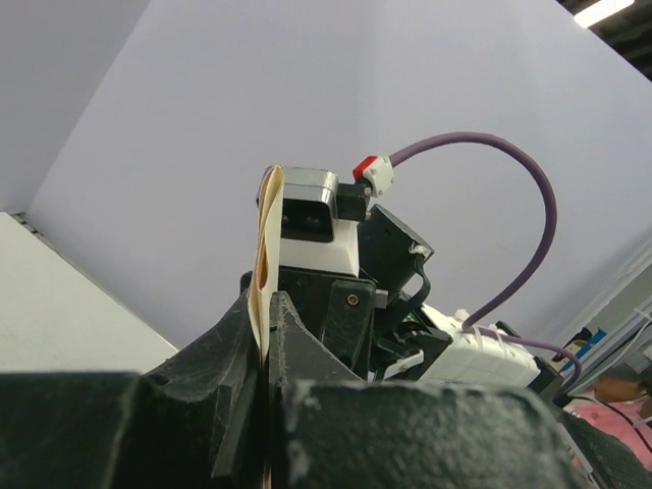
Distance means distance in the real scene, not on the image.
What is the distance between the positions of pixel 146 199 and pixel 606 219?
0.89 metres

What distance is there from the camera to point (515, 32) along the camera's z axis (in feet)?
2.64

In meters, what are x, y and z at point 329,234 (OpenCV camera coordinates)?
(0.001, -0.005, 0.253)

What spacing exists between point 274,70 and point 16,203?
22.85 inches

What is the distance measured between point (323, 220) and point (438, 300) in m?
0.71

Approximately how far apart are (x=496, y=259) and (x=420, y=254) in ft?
2.04

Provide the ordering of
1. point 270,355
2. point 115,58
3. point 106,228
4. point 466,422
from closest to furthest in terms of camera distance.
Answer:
point 466,422
point 270,355
point 115,58
point 106,228

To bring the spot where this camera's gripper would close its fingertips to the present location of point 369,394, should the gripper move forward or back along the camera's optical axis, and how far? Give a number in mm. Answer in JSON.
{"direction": "back", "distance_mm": 114}

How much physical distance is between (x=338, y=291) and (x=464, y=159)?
68.0 centimetres

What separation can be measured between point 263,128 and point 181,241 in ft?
0.92

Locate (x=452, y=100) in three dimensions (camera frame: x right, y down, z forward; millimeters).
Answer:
(227, -261, 826)

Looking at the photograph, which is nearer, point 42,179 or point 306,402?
point 306,402

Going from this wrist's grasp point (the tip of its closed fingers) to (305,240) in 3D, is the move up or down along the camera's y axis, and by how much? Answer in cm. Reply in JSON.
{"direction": "up", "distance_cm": 2.1}

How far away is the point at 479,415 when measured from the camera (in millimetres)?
33

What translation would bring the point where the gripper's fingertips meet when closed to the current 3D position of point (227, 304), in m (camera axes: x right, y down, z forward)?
(-0.185, 0.105, 0.750)

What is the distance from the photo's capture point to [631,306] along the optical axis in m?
0.89

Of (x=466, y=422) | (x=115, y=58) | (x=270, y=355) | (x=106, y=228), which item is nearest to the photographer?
(x=466, y=422)

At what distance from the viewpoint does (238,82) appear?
815 millimetres

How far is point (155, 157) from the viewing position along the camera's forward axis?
0.84 metres

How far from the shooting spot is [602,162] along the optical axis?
850 mm

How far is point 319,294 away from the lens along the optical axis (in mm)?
249

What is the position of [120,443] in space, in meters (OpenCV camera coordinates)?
(-0.016, 0.016, 0.033)

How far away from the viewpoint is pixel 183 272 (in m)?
0.89

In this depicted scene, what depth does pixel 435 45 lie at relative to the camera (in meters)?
0.81

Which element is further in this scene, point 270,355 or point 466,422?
point 270,355

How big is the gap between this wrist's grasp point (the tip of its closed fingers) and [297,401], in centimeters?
11.7
